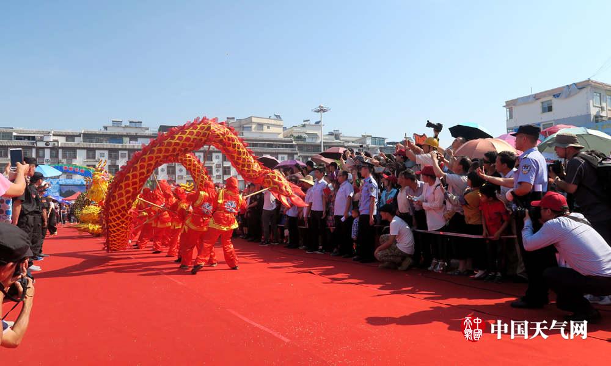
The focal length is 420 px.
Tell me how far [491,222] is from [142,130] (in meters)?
57.0

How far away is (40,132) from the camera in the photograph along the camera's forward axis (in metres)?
53.3

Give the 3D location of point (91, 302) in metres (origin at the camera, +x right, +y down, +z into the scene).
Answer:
(-2.49, 1.39, 4.91)

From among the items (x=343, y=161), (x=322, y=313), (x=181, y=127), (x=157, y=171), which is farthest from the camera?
(x=157, y=171)

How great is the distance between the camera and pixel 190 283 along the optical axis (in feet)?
18.9

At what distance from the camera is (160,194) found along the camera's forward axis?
33.2ft

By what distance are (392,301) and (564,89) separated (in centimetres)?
3910

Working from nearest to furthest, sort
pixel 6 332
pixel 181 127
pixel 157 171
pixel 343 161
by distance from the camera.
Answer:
pixel 6 332 → pixel 181 127 → pixel 343 161 → pixel 157 171

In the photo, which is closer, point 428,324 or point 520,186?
point 428,324

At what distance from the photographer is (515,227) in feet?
17.0

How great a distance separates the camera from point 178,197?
26.3ft

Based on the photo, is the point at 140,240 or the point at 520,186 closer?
the point at 520,186

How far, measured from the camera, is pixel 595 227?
430cm

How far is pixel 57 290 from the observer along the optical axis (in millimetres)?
5566

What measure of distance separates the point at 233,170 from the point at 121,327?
168ft

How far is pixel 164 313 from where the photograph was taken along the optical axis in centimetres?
431

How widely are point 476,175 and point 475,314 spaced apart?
84.6 inches

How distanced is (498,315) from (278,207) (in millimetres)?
6862

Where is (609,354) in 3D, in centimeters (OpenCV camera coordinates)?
(215, 121, 299)

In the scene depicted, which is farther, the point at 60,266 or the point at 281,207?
the point at 281,207

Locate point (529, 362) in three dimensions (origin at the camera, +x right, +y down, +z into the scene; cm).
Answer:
(154, 123, 290)

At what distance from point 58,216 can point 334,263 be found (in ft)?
83.4

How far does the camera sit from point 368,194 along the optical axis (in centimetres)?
735
